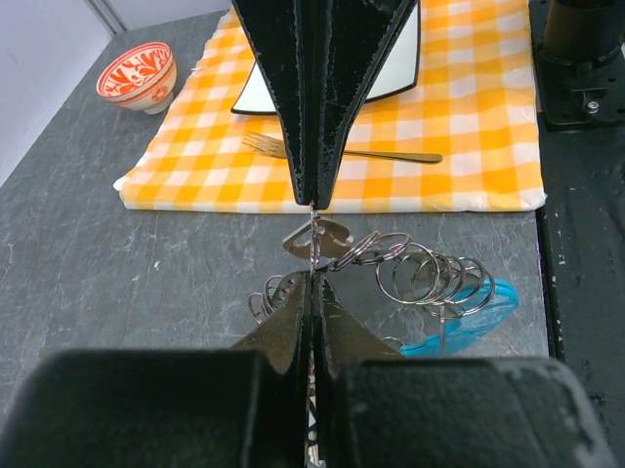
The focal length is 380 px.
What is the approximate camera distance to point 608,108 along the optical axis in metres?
0.324

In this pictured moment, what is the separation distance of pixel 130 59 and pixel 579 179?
0.578 meters

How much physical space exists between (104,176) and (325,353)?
1.706 ft

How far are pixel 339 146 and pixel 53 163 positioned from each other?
60.0cm

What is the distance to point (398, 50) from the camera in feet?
1.423

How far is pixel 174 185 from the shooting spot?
0.434 meters

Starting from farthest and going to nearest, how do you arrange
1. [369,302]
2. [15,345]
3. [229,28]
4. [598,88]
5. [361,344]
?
[229,28], [15,345], [598,88], [369,302], [361,344]

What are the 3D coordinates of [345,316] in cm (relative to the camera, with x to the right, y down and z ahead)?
(0.7, 2.2, 10.3)

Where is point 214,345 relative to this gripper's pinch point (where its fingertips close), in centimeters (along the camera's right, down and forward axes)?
(-8.7, 7.5, 17.6)

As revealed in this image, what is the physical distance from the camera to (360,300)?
0.308 m

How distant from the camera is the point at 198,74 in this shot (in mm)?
552

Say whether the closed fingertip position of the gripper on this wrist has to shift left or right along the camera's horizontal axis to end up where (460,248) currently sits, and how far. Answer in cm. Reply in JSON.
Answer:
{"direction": "right", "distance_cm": 11.6}

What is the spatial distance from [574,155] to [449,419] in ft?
1.194

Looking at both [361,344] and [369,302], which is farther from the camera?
[369,302]

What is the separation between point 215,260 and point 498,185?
264 mm

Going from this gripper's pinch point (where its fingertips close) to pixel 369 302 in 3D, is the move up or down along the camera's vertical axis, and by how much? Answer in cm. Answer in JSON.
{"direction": "down", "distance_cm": 3.5}

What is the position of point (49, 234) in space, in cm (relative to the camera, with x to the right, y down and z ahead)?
(-33.3, -0.1, 47.0)

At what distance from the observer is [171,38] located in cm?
66.5

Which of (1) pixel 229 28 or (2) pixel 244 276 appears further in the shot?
(1) pixel 229 28

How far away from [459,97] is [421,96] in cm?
3.9

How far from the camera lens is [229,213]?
40.0 centimetres

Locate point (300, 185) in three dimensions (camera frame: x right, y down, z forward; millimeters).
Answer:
(-6, -16, 128)

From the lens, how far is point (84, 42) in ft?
2.371

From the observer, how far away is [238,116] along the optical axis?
476 millimetres

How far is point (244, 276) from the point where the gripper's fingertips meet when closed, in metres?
0.216

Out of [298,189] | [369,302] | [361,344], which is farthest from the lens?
[369,302]

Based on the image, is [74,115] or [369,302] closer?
[369,302]
